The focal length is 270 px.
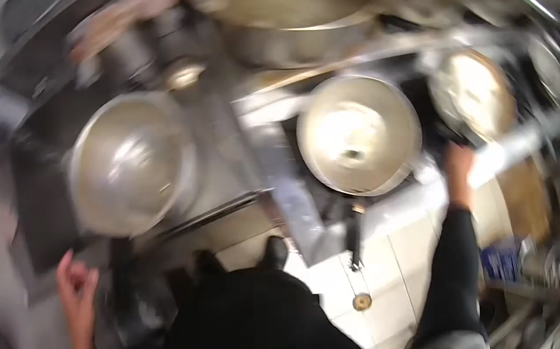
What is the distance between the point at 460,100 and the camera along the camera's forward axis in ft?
1.934

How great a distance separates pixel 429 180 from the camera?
669 millimetres

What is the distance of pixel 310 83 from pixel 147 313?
114.0cm

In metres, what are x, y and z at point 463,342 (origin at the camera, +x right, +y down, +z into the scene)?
(0.173, 0.155, 0.171)

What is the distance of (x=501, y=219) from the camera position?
1.362m

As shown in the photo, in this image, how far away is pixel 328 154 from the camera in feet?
2.260

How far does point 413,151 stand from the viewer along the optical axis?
0.598m

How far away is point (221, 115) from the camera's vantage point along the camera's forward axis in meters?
0.589

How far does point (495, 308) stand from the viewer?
1.133m

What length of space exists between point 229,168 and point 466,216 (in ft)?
1.660

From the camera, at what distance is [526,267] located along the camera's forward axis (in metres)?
0.958

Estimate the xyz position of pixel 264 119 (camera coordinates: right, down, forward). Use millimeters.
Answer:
(-43, -150, 717)

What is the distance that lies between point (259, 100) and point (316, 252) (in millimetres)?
429

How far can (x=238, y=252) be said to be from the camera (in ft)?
4.723

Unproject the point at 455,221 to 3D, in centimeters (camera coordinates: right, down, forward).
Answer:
(33.6, 8.2, 42.9)
